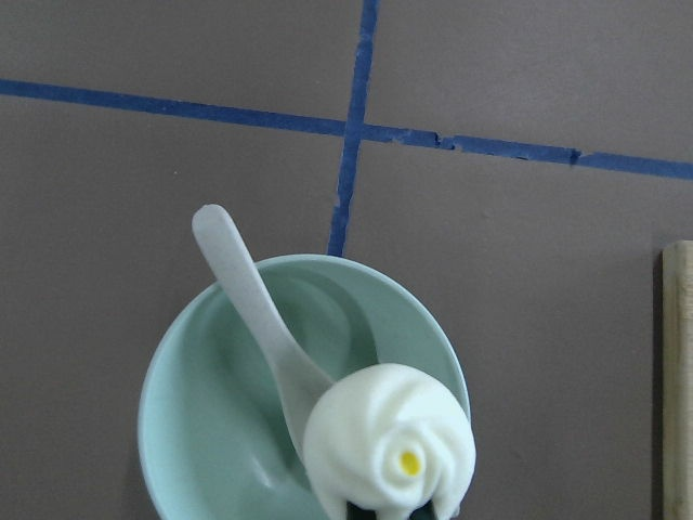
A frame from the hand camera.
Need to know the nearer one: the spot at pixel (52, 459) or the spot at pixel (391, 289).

the spot at pixel (391, 289)

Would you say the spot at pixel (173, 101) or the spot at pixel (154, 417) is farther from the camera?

the spot at pixel (173, 101)

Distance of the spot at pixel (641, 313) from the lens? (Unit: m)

0.268 m

